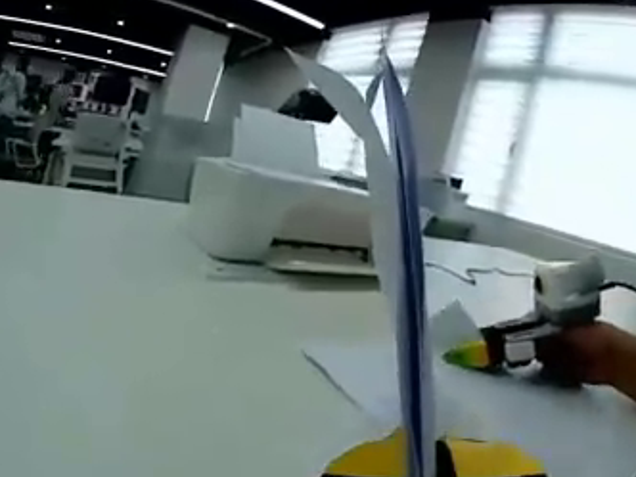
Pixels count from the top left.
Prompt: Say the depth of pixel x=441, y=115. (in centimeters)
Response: Roughly 314 centimetres.

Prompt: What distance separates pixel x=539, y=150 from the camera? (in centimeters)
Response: Roughly 246 centimetres.

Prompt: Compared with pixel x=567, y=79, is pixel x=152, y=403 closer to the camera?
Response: Yes.

